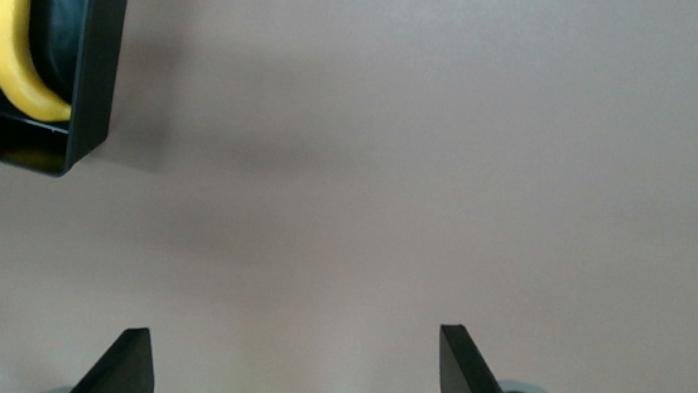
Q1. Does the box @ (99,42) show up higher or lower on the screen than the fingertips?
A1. Higher

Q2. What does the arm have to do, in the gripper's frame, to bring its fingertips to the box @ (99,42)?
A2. 8.7 inches left, 5.4 inches up, 13.9 inches forward

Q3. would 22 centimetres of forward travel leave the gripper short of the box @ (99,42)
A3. Yes

